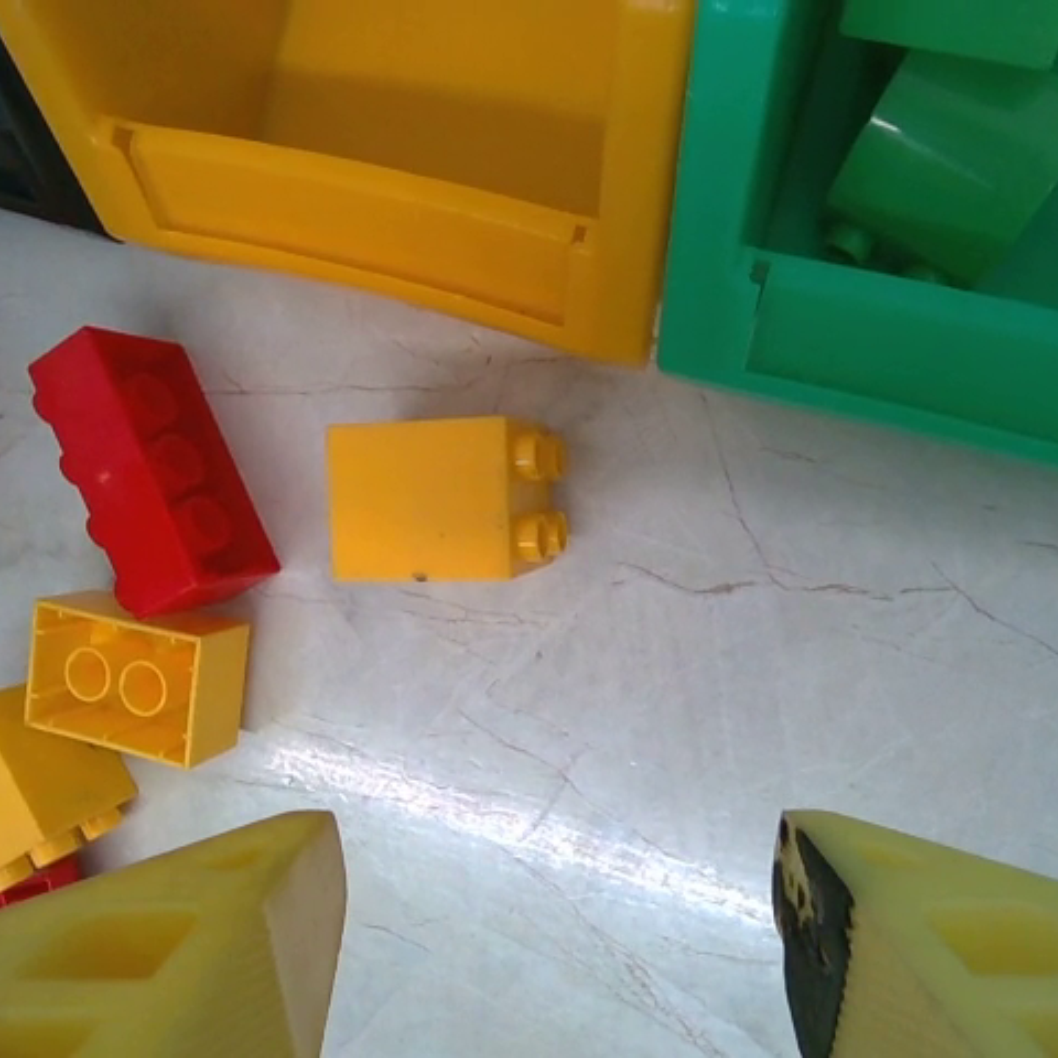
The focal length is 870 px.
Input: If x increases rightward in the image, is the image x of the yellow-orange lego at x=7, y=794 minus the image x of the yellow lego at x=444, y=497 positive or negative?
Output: Negative.
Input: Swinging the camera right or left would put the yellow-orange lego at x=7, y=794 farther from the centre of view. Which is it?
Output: Right.
